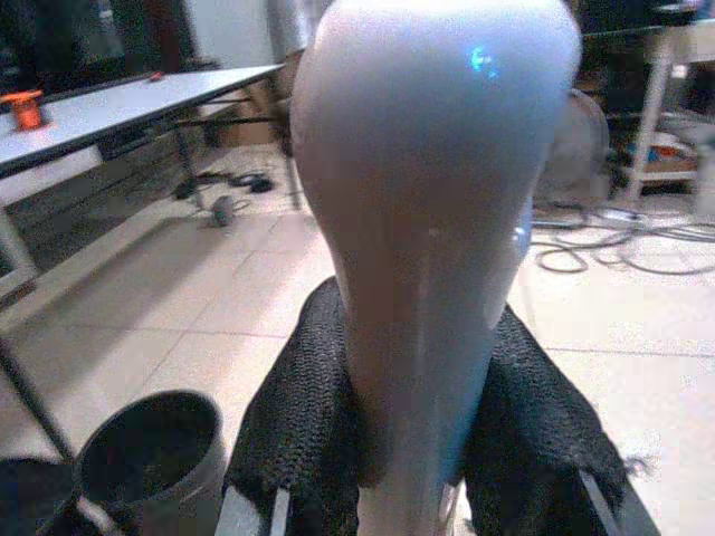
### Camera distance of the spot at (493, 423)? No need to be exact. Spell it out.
Sixty-five millimetres

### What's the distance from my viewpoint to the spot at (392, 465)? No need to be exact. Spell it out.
Sixty-seven millimetres

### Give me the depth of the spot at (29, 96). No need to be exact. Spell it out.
One thousand seventy-eight millimetres

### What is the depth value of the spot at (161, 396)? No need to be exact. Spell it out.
Eight hundred forty-one millimetres

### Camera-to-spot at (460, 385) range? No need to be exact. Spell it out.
Sixty-one millimetres

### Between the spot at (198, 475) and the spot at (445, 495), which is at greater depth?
The spot at (198, 475)

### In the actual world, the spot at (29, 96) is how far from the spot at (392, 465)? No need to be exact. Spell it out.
One thousand three hundred fifty-three millimetres

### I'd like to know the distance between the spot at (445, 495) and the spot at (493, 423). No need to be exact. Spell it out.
Twenty millimetres

